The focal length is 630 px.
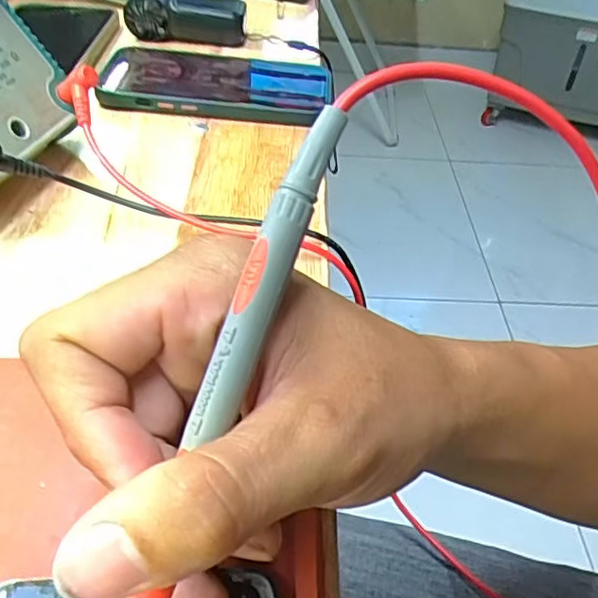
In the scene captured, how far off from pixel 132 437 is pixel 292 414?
0.115 ft

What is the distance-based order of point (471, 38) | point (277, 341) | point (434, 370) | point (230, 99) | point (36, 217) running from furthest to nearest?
point (471, 38)
point (230, 99)
point (36, 217)
point (434, 370)
point (277, 341)

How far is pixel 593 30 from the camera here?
65.71 inches

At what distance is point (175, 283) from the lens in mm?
144

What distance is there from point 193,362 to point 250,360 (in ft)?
0.06

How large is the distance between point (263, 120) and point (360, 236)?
48.95 inches

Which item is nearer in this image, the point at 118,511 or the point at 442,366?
the point at 118,511

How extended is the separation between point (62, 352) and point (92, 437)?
2.0cm

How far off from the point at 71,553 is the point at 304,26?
537 mm

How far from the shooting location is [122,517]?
122 millimetres

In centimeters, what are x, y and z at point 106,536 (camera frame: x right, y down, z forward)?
(-3.8, 4.6, 12.2)

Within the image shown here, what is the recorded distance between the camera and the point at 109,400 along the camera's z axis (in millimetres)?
138

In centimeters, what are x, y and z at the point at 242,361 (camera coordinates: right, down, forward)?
(-1.2, 1.4, 13.9)

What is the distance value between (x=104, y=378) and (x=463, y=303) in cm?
129.8

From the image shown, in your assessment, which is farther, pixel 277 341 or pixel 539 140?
pixel 539 140

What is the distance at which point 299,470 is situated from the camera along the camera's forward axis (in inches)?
5.09

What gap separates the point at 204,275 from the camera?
145 mm

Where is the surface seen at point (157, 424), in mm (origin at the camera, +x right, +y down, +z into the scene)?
(-35, 31, 154)

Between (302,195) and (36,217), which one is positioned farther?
(36,217)

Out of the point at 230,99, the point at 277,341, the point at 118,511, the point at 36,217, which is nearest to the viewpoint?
the point at 118,511

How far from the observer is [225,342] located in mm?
138

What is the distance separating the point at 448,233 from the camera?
165.6cm

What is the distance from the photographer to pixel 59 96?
0.33m
